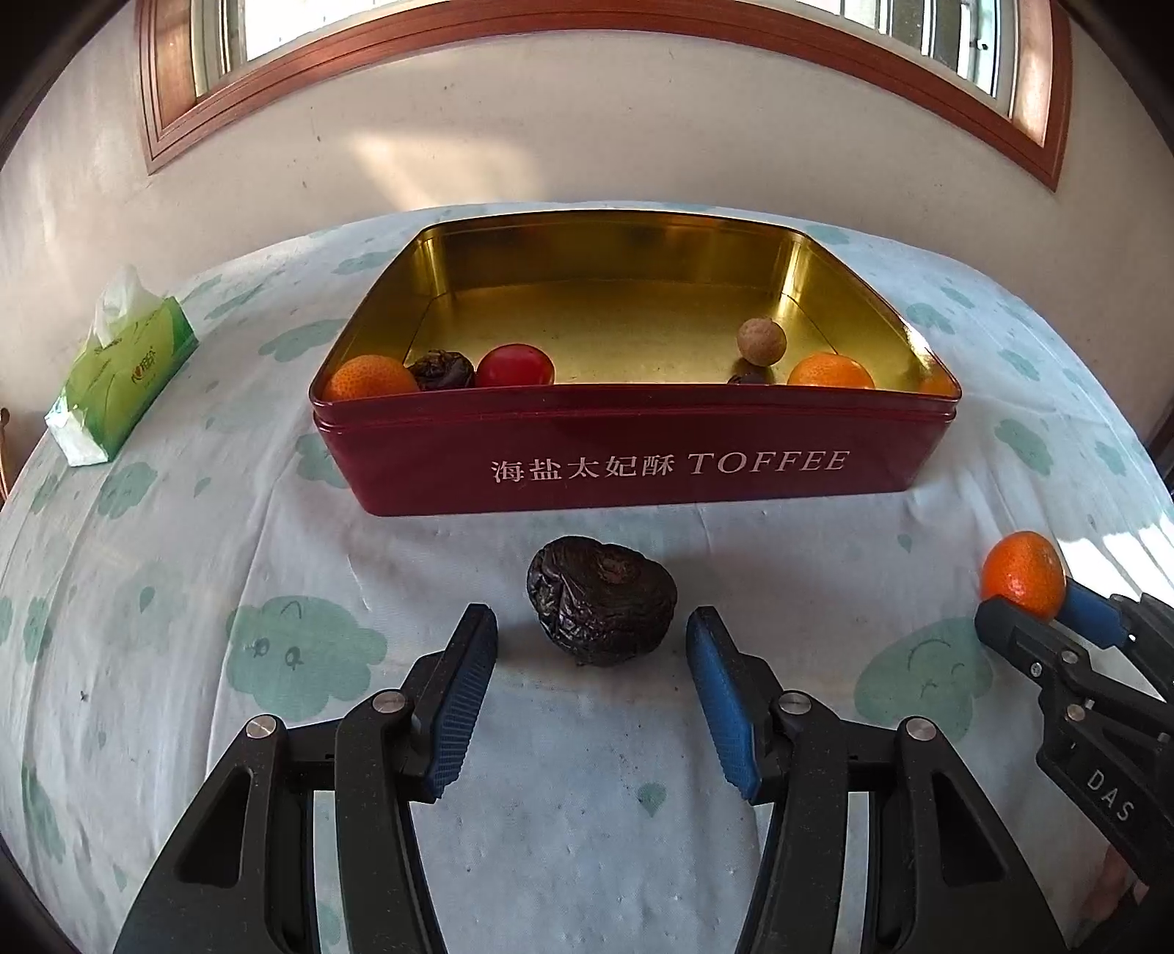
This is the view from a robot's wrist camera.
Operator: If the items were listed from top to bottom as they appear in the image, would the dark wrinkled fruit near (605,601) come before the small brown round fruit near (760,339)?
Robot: no
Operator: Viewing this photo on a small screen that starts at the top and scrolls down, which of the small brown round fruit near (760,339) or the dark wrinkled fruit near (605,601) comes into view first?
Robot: the small brown round fruit
